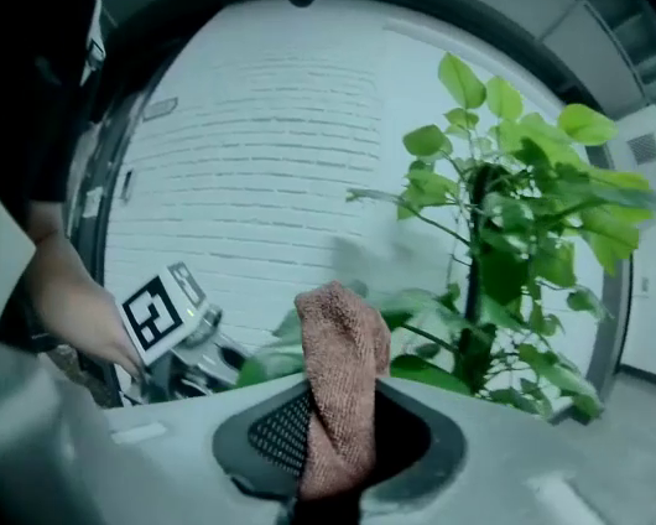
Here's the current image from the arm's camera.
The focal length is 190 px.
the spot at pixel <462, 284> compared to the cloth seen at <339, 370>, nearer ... The cloth seen at <339, 370>.
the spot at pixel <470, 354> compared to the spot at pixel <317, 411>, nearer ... The spot at pixel <317, 411>.
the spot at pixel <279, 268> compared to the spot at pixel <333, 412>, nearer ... The spot at pixel <333, 412>.
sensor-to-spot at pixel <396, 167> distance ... 650mm.
